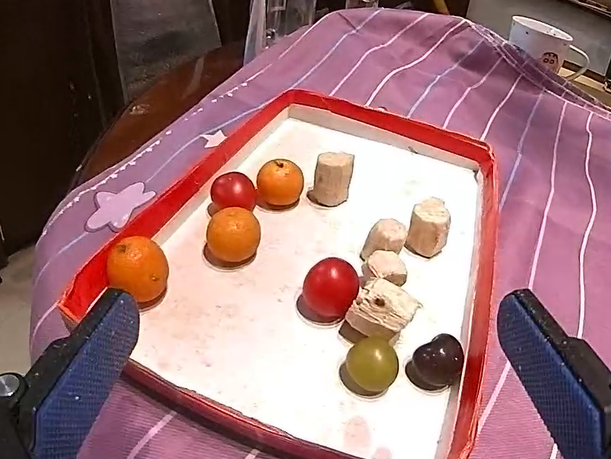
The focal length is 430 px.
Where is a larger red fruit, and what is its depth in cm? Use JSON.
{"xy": [330, 288], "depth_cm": 21.8}
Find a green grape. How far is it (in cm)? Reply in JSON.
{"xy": [373, 360], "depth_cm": 18.7}
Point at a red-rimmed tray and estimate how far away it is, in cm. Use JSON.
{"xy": [230, 351], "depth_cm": 20.5}
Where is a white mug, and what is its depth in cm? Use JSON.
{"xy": [542, 40], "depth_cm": 54.9}
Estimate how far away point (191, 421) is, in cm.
16.9
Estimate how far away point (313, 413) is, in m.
0.180
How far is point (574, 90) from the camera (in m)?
0.577
